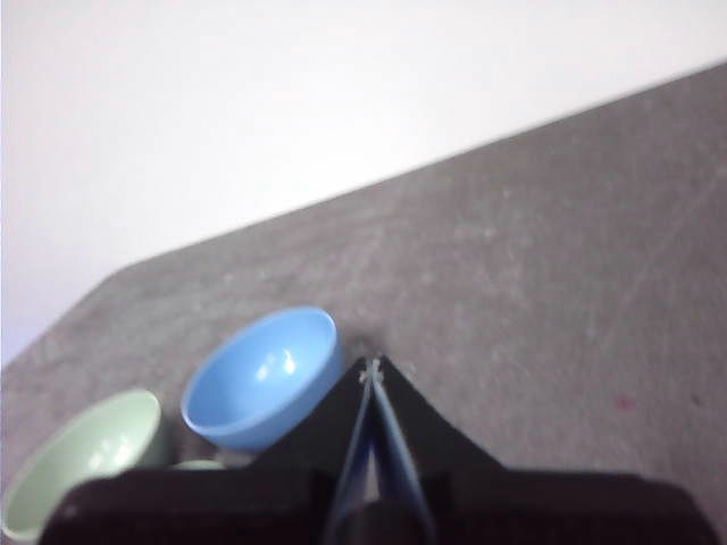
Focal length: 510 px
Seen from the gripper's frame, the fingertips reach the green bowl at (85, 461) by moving 25.7cm left, 25.5cm down and 25.5cm forward.
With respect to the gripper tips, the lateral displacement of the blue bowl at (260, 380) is 10.0cm left.
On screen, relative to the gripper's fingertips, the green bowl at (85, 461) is lower.
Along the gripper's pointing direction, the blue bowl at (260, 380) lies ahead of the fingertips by 28.1cm.
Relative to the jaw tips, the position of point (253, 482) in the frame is lower.
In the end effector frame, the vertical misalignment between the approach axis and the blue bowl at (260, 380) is 18.8cm down.
